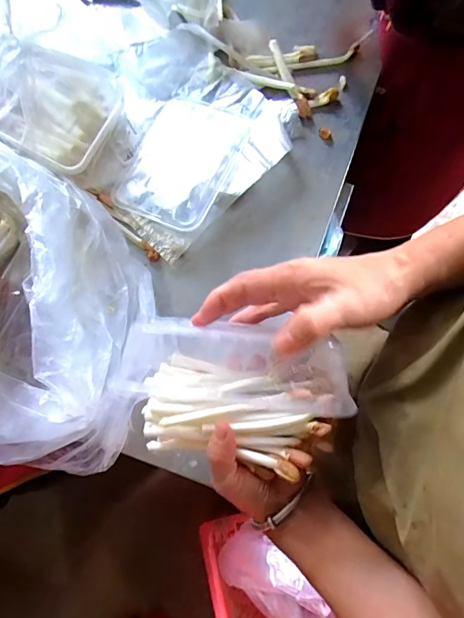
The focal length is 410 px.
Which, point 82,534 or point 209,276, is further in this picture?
point 82,534

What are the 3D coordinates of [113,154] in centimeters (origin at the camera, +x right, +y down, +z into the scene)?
(-14.0, -18.2, 49.4)

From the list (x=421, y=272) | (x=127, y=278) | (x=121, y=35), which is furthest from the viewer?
(x=121, y=35)

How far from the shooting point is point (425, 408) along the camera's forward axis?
0.265 metres

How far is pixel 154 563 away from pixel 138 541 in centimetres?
7.9

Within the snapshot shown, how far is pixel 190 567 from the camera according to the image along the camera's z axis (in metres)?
1.242

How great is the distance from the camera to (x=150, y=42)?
1.732 feet

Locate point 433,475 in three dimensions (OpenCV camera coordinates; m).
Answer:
(0.109, 0.091, 0.222)

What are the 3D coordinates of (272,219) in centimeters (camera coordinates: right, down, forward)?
(4.8, -10.7, 49.7)

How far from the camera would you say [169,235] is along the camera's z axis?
468mm

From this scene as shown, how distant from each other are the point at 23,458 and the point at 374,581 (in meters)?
0.309

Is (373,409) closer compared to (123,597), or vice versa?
(373,409)

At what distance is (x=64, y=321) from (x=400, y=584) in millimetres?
340

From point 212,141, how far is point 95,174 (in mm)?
141

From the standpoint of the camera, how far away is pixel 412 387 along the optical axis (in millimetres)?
268

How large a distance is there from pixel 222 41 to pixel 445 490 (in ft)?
1.723

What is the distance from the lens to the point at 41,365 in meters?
0.345

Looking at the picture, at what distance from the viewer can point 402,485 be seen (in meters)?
0.257

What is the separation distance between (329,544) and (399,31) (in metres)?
0.504

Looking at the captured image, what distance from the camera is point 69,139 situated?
0.455 m

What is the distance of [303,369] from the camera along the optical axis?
319 millimetres

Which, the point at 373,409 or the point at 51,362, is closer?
the point at 373,409

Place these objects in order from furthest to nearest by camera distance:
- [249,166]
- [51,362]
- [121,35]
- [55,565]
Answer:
[55,565] → [121,35] → [249,166] → [51,362]
